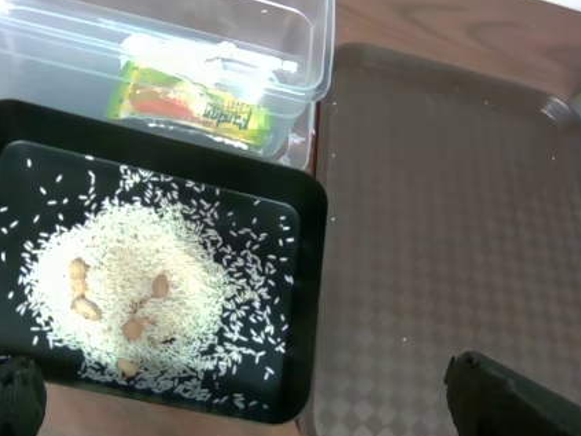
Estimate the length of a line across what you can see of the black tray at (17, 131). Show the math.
Physical size ≈ 18.9 cm
Edge pixels: (80, 387), (131, 129)
Apparent size = sqrt((131 - 80)^2 + (387 - 129)^2) = 263 px
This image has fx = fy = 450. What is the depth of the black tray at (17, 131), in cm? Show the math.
Depth = focal length * physical size / apparent size = 450 * 18.9 / 263 = 32.3 cm
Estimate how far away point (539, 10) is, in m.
0.579
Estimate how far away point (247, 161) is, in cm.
35.1
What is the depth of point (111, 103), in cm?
36.1
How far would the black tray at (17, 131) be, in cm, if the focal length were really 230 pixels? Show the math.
Depth = focal length * physical size / apparent size = 230 * 18.9 / 263 = 16.5 cm
